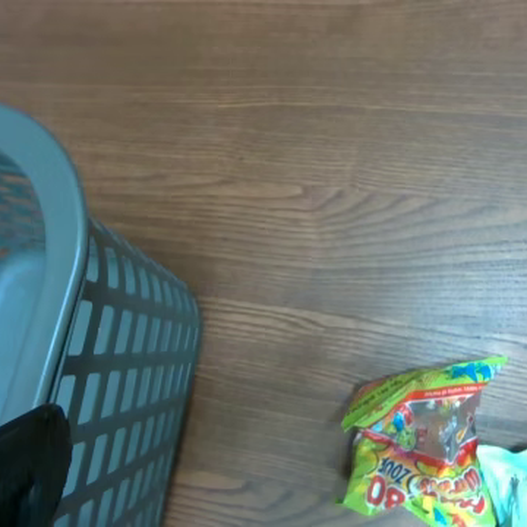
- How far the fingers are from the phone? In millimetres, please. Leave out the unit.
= Not in the image
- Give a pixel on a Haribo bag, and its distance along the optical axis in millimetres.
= (429, 445), 379 mm
